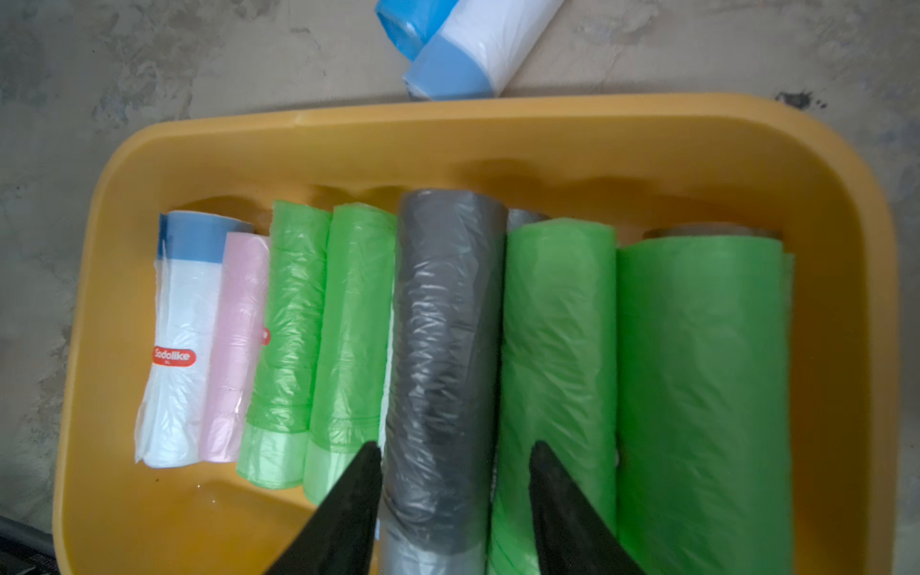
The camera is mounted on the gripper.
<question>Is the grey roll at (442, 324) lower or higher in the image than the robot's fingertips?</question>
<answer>Higher.</answer>
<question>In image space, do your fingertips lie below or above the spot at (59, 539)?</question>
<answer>Above.</answer>
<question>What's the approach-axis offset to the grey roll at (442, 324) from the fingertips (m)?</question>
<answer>0.036 m.</answer>
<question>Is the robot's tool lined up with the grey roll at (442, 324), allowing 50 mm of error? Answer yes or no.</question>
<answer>Yes.</answer>
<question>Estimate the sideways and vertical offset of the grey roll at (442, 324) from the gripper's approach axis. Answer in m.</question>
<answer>0.005 m left, then 0.024 m up.</answer>
